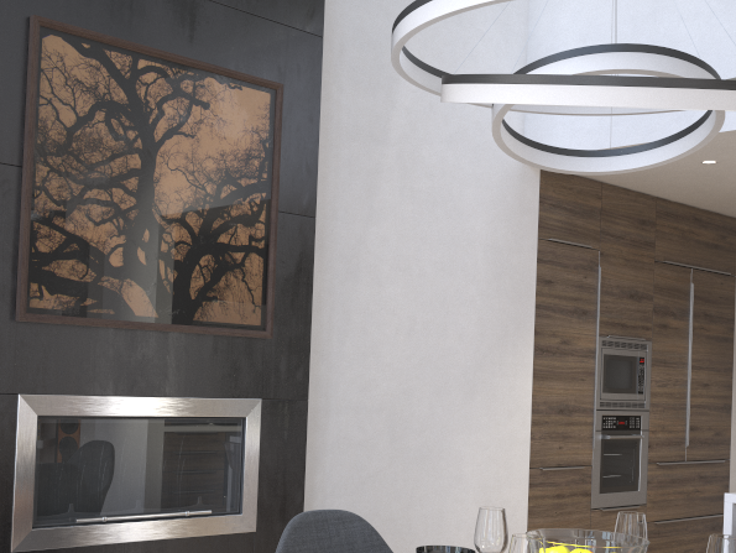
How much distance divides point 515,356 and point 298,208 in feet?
6.35

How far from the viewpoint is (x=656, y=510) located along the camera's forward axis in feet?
22.3

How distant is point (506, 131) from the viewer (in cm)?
268

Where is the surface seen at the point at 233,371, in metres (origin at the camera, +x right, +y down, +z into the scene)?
(-0.51, 0.36, 4.11)

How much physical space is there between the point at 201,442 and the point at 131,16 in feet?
5.04

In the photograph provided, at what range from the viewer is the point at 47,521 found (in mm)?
3559

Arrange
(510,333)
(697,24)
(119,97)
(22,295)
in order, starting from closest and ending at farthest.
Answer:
(22,295) < (119,97) < (697,24) < (510,333)

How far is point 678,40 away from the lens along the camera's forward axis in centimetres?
535

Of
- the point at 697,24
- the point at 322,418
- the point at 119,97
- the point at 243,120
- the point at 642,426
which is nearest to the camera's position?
the point at 119,97

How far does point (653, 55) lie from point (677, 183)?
428cm

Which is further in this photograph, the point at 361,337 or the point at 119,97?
the point at 361,337

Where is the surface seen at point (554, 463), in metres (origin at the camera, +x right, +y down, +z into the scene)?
(1.04, 1.04, 6.06)

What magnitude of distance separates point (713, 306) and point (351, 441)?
3.40 meters

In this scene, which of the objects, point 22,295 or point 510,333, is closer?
point 22,295

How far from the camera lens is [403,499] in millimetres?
5201

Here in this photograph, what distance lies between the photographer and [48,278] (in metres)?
3.58

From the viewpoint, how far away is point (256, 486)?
4167 millimetres

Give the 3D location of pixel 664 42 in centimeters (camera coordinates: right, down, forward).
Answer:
(143, -112, 540)

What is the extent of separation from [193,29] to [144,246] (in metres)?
0.84

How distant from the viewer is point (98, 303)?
12.2ft

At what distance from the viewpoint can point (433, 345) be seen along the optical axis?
5.39m

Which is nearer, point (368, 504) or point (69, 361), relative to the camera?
point (69, 361)

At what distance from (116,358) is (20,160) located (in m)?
0.74
